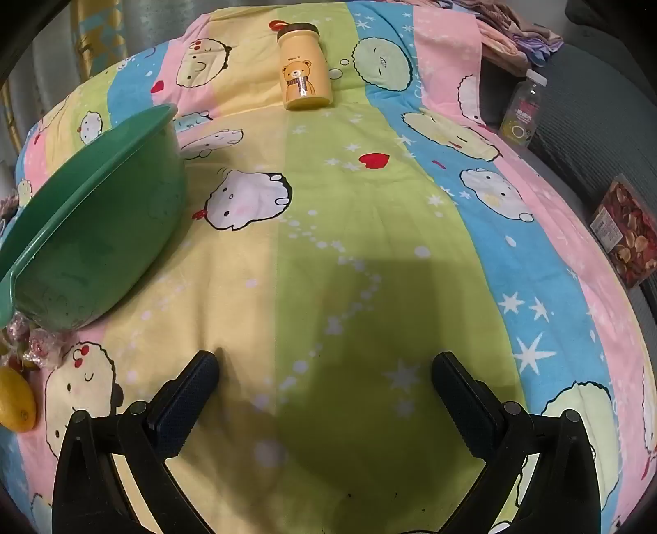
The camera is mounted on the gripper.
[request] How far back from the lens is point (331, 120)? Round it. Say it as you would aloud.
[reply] Twenty-six centimetres
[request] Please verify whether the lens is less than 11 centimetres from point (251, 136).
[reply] No
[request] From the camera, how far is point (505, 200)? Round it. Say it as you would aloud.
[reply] Nineteen centimetres
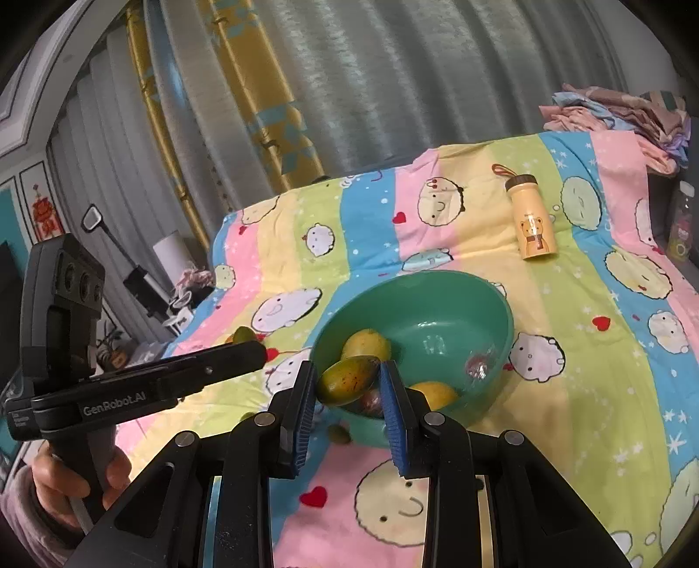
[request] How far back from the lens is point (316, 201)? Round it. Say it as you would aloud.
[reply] Fifty-nine centimetres
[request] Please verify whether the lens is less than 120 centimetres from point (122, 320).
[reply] No
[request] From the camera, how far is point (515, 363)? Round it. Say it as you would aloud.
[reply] Twenty-four centimetres
